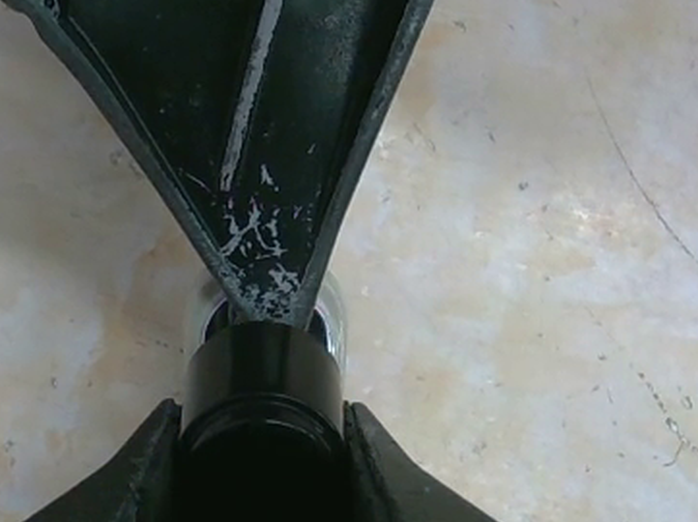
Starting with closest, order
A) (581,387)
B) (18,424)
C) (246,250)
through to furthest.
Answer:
(246,250) → (18,424) → (581,387)

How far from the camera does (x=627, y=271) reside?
229 mm

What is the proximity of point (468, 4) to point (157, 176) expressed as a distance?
13.2 cm

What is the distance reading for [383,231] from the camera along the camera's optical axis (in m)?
0.221

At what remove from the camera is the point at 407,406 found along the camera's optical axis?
0.710ft

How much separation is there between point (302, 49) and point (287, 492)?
7.2 centimetres

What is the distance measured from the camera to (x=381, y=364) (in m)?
0.217

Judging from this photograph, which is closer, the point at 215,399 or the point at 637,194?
the point at 215,399

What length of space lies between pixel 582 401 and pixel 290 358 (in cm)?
13.1

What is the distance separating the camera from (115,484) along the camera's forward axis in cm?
9.3

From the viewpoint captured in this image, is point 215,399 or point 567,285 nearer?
point 215,399

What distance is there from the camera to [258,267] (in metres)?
0.147

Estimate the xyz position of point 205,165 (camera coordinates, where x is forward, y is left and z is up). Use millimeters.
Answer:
(136, 26, 17)

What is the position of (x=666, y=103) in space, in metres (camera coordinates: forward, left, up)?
(0.236, -0.092, 0.045)

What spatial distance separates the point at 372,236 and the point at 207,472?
12.7cm

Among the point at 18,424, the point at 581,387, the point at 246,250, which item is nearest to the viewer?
the point at 246,250

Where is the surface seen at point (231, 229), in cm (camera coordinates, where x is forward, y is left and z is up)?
(14.2, 2.2, 0.6)

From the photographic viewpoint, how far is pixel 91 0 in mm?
119

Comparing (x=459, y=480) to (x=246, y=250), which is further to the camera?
(x=459, y=480)

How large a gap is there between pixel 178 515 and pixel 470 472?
14.4 cm

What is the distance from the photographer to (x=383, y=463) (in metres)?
0.107

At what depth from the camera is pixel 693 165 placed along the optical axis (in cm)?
23.4
